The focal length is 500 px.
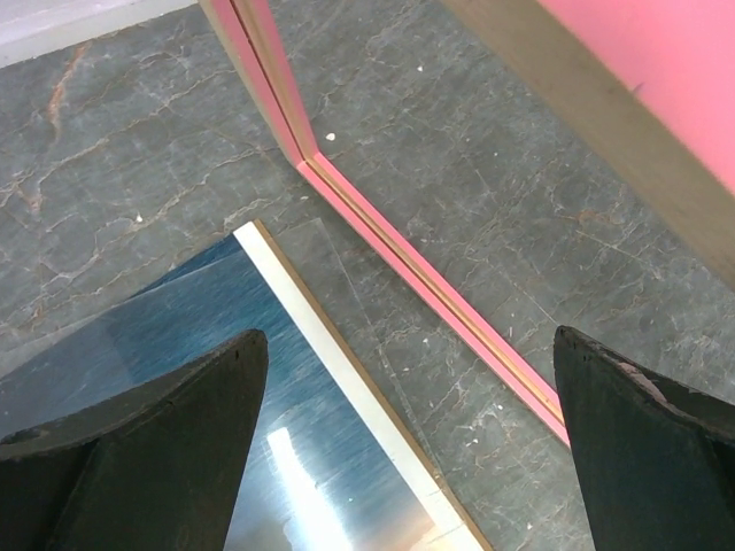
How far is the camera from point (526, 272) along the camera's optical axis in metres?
0.391

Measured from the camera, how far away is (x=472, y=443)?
0.367 meters

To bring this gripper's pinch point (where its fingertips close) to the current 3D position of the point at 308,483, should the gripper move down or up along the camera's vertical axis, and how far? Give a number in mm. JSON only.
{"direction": "down", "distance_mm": 128}

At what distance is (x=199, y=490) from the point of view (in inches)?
4.11

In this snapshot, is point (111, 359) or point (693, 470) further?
point (111, 359)

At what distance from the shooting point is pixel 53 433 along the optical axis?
0.081 meters

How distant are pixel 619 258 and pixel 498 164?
12.8 centimetres

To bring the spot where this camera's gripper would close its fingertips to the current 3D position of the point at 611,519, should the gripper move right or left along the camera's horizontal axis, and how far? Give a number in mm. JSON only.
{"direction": "right", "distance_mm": 40}

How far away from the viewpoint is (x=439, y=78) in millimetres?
416

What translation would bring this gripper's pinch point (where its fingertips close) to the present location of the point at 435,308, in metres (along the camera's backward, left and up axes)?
(-0.232, -0.041, -0.006)

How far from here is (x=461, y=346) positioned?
0.379m

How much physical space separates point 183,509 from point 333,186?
1.025 feet

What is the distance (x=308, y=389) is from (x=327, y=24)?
298 mm

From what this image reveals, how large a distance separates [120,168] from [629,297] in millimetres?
414

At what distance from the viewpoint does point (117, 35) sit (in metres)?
0.410

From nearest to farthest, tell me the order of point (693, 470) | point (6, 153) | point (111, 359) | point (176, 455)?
point (693, 470), point (176, 455), point (111, 359), point (6, 153)

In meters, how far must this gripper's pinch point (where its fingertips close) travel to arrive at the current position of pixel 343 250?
0.244

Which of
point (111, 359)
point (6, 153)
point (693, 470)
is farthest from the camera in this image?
point (6, 153)

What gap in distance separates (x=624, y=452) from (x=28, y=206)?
16.72 inches

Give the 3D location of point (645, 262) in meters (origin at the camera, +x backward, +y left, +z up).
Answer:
(-0.396, -0.234, 0.011)

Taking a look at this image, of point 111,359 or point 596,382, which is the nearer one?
point 596,382

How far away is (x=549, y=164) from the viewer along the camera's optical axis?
407 millimetres

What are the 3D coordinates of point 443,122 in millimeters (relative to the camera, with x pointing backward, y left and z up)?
(-409, -64, 128)

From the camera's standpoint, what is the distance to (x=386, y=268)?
15.26 inches

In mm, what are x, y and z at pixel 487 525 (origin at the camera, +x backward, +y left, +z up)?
(-358, -89, -185)

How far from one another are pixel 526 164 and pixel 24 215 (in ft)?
1.266

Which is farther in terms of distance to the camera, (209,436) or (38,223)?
(38,223)
